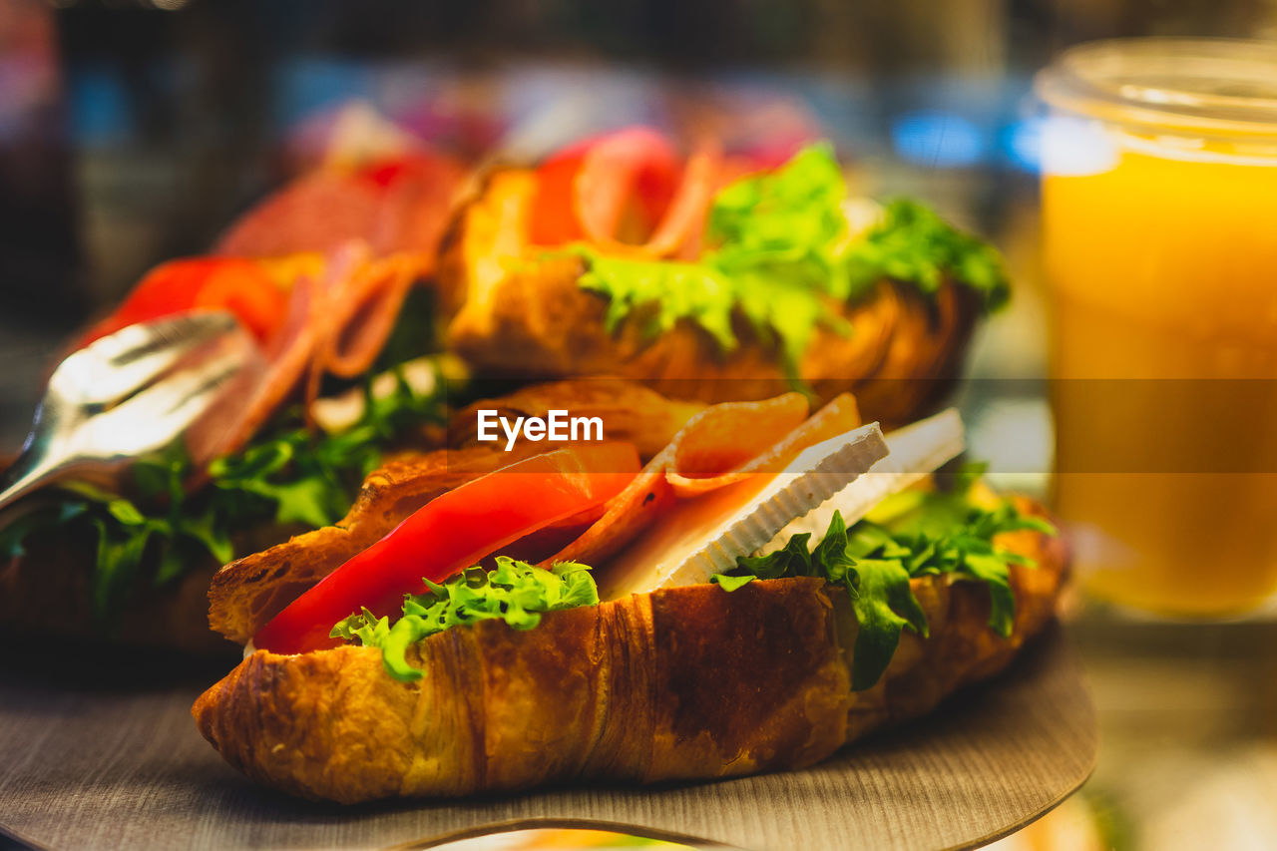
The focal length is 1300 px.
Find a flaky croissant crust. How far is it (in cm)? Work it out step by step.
Pixel: (608, 688)
Endpoints: (212, 740), (1049, 619)
Span in the image = √((1049 − 212)² + (740 − 619)²) = 846 px
Physical span ≈ 14.2 cm
Distance from the camera = focal length × physical span ÷ span in the image = 1300 × 14.2 ÷ 846 = 21.8 cm
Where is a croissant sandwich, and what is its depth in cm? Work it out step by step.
Pixel: (628, 608)
Endpoints: (193, 709), (1055, 537)
Span in the image = √((1055 − 193)² + (709 − 537)²) = 879 px
Physical span ≈ 15.0 cm
Distance from the camera = focal length × physical span ÷ span in the image = 1300 × 15.0 ÷ 879 = 22.2 cm
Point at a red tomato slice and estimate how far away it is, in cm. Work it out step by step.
Pixel: (452, 540)
Endpoints: (253, 642), (633, 447)
Span in the image = √((633 − 253)² + (642 − 447)²) = 427 px
Physical span ≈ 7.2 cm
Distance from the camera = focal length × physical span ÷ span in the image = 1300 × 7.2 ÷ 427 = 21.9 cm
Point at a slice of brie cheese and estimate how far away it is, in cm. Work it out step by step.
Pixel: (738, 518)
Endpoints: (601, 590), (884, 441)
Span in the image = √((884 − 601)² + (590 − 441)²) = 320 px
Physical span ≈ 5.5 cm
Distance from the camera = focal length × physical span ÷ span in the image = 1300 × 5.5 ÷ 320 = 22.3 cm
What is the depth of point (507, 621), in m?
0.210
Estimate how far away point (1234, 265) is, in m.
0.271
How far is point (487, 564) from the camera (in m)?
0.222
